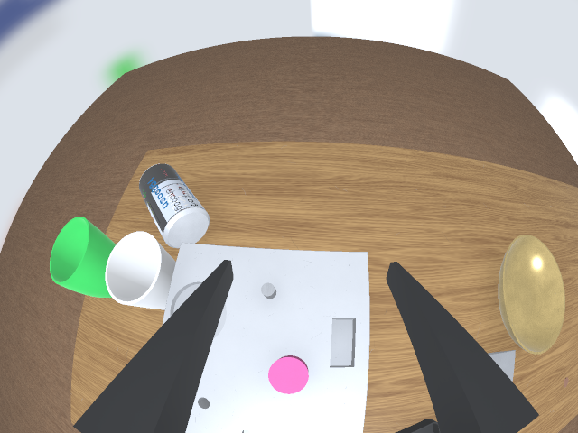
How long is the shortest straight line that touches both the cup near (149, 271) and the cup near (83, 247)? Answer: About 3.4 centimeters.
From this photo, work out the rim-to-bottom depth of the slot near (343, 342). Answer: About 1.2 centimeters.
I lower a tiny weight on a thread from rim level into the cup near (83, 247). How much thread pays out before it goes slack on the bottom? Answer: About 9.9 centimeters.
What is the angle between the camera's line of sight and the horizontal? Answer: About 59°.
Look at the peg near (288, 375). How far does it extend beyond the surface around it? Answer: About 1.7 centimeters.
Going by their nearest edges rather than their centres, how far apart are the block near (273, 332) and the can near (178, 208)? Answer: About 4.3 centimeters.
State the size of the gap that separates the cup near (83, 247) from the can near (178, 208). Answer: About 6.7 centimeters.
